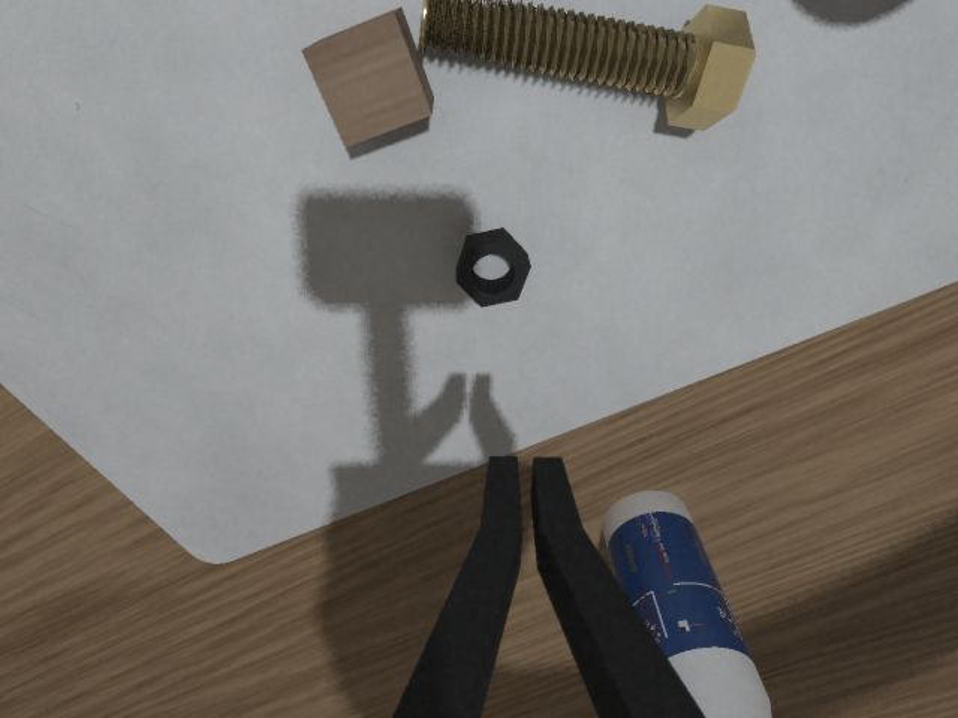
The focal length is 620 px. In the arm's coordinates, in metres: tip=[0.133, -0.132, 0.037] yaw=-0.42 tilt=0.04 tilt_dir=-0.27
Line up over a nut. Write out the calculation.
Nut: pixel (500, 284)
Where the gripper would land: (493, 259)
Offset right in the image ~ 0.002 m
Offset up in the image ~ -0.008 m
Image right, in the arm's axes = (cos(yaw), sin(yaw)) = (cos(-0.42), sin(-0.42)) = (0.913, -0.408)
Image up, in the arm's axes = (-sin(yaw), cos(yaw)) = (0.408, 0.913)
Move = offset right * image right + offset up * image up = 0.002 * (0.913, -0.408) + (-0.008) * (0.408, 0.913) = (-0.001, -0.008) m
Target = tip + move = (0.133, -0.132) + (-0.001, -0.008) = (0.132, -0.140) m
Length of the move = sqrt((-0.001)**2 + (-0.008)**2) = 0.008 m
Lined up before the move (within 0.02 m)? 0.008 < 0.02, so yes
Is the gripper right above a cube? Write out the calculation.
Cube: pixel (371, 77)
Where the gripper would land: (493, 259)
Offset right in the image ~ -0.040 m
Offset up in the image ~ 0.072 m
Image right, in the arm's axes = (cos(yaw), sin(yaw)) = (cos(-0.42), sin(-0.42)) = (0.913, -0.408)
Image up, in the arm's axes = (-sin(yaw), cos(yaw)) = (0.408, 0.913)
Move = offset right * image right + offset up * image up = -0.040 * (0.913, -0.408) + 0.072 * (0.408, 0.913) = (-0.007, 0.082) m
Target = tip + move = (0.133, -0.132) + (-0.007, 0.082) = (0.126, -0.050) m
Length of the move = sqrt((-0.007)**2 + 0.082**2) = 0.082 m
Lined up (within 0.02 m)? 0.082 >= 0.02, so no
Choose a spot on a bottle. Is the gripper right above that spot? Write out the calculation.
Bottle: pixel (683, 603)
Where the gripper would land: (493, 259)
Offset right in the image ~ 0.081 m
Offset up in the image ~ -0.130 m
Image right, in the arm's axes = (cos(yaw), sin(yaw)) = (cos(-0.42), sin(-0.42)) = (0.913, -0.408)
Image up, in the arm's axes = (-sin(yaw), cos(yaw)) = (0.408, 0.913)
Move = offset right * image right + offset up * image up = 0.081 * (0.913, -0.408) + (-0.130) * (0.408, 0.913) = (0.021, -0.152) m
Target = tip + move = (0.133, -0.132) + (0.021, -0.152) = (0.154, -0.284) m
Length of the move = sqrt(0.021**2 + (-0.152)**2) = 0.153 m
Lined up (within 0.02 m)? 0.153 >= 0.02, so no
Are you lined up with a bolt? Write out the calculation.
Bolt: pixel (608, 51)
Where the gripper would land: (493, 259)
Offset right in the image ~ 0.033 m
Offset up in the image ~ 0.079 m
Image right, in the arm's axes = (cos(yaw), sin(yaw)) = (cos(-0.42), sin(-0.42)) = (0.913, -0.408)
Image up, in the arm's axes = (-sin(yaw), cos(yaw)) = (0.408, 0.913)
Move = offset right * image right + offset up * image up = 0.033 * (0.913, -0.408) + 0.079 * (0.408, 0.913) = (0.062, 0.059) m
Target = tip + move = (0.133, -0.132) + (0.062, 0.059) = (0.195, -0.073) m
Length of the move = sqrt(0.062**2 + 0.059**2) = 0.086 m
Lined up (within 0.02 m)? 0.086 >= 0.02, so no
